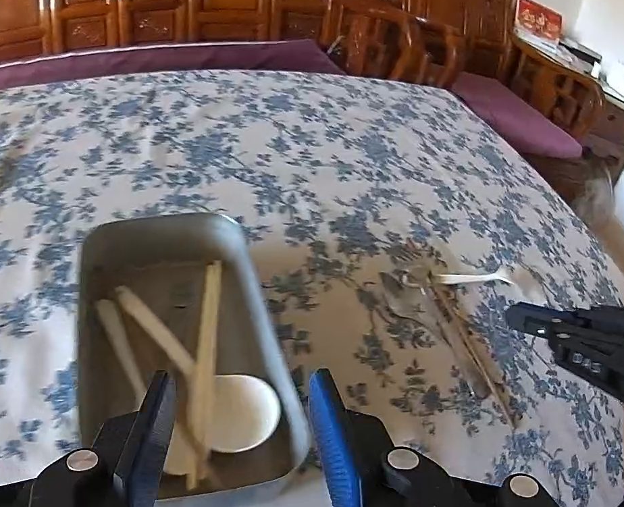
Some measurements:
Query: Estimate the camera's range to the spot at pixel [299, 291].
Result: Around 35.1 centimetres.
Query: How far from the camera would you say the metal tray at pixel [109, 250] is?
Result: 29.8 centimetres or so.
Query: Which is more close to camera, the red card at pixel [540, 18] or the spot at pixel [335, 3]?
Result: It looks like the spot at pixel [335, 3] is nearer.
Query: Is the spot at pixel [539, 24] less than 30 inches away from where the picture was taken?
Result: no
